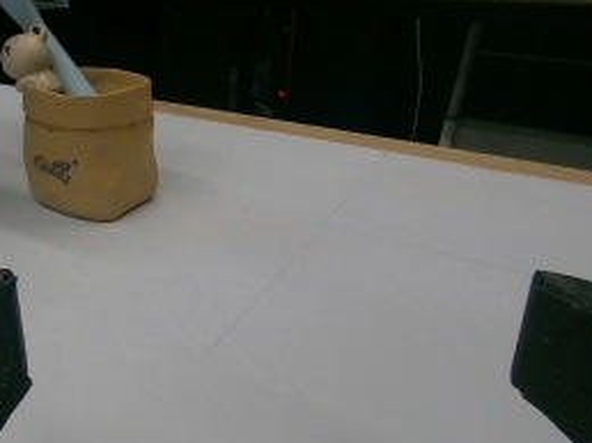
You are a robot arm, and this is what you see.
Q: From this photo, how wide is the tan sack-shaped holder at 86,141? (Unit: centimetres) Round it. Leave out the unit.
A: 8
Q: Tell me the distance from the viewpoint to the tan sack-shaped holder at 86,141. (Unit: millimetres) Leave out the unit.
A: 281
